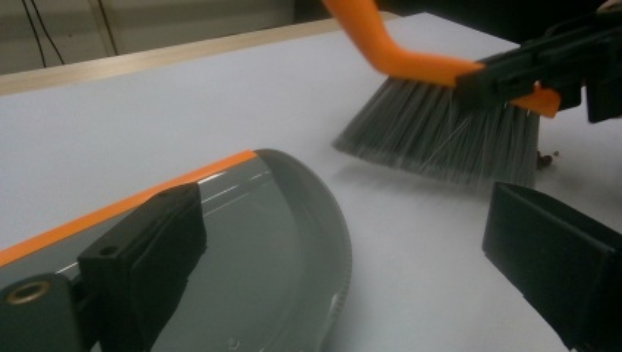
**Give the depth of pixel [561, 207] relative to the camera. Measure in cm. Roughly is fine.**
7 centimeters from the camera.

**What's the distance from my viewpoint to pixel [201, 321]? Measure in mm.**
That's 151 millimeters.

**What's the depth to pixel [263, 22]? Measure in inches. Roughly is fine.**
Estimated at 63 inches.

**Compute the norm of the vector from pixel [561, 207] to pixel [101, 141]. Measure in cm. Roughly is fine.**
Looks like 28 centimeters.

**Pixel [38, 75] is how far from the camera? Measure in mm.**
346 millimeters, roughly.

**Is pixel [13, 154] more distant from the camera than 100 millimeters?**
Yes.

